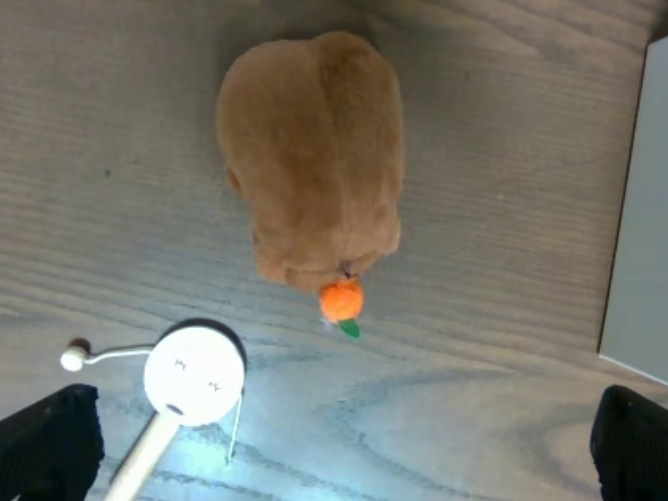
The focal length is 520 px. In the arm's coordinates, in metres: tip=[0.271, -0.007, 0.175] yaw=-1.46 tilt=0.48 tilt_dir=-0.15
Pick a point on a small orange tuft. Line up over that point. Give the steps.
Small orange tuft: at (341, 295)
Going straight down, the gripper lands at: (291, 297)
Offset right in the image ≈ 0.020 m
Offset up in the image ≈ 0.007 m
Image right, in the arm's axes = (cos(yaw), sin(yaw)) = (cos(-1.46), sin(-1.46)) = (0.111, -0.994)
Image up, in the arm's axes = (-sin(yaw), cos(yaw)) = (0.994, 0.111)
Move = offset right × image right + offset up × image up = 0.020 × (0.111, -0.994) + 0.007 × (0.994, 0.111) = (0.009, -0.019) m
New position = tip + move = (0.271, -0.007) + (0.009, -0.019) = (0.280, -0.026) m
Distance to move = √(0.009² + (-0.019)²) = 0.021 m
Lined up before moving (within 0.02 m)? 0.021 ≥ 0.02, so no
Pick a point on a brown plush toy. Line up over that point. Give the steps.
Brown plush toy: at (309, 108)
Going straight down, the gripper lands at: (291, 297)
Offset right in the image ≈ 0.002 m
Offset up in the image ≈ 0.081 m
Image right, in the arm's axes = (cos(yaw), sin(yaw)) = (cos(-1.46), sin(-1.46)) = (0.111, -0.994)
Image up, in the arm's axes = (-sin(yaw), cos(yaw)) = (0.994, 0.111)
Move = offset right × image right + offset up × image up = 0.002 × (0.111, -0.994) + 0.081 × (0.994, 0.111) = (0.081, 0.007) m
New position = tip + move = (0.271, -0.007) + (0.081, 0.007) = (0.352, 0.000) m
Distance to move = √(0.081² + 0.007²) = 0.081 m
Lined up before moving (within 0.02 m)? 0.081 ≥ 0.02, so no
